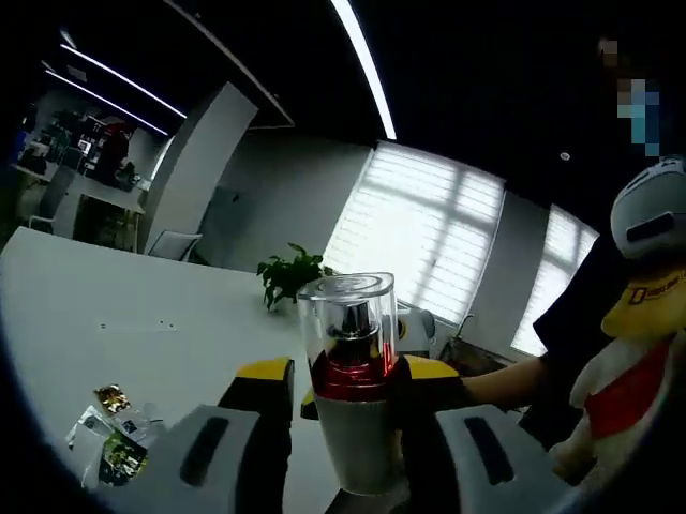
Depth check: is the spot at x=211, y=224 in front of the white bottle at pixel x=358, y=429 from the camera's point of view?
No
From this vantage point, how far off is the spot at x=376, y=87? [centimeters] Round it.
It's roughly 157 cm from the lens.
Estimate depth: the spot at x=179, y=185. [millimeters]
I'd estimate 2097 mm.
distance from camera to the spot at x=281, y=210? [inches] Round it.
Around 118 in.
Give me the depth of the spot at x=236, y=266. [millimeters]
3082 mm or so.
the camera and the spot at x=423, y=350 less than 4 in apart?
No
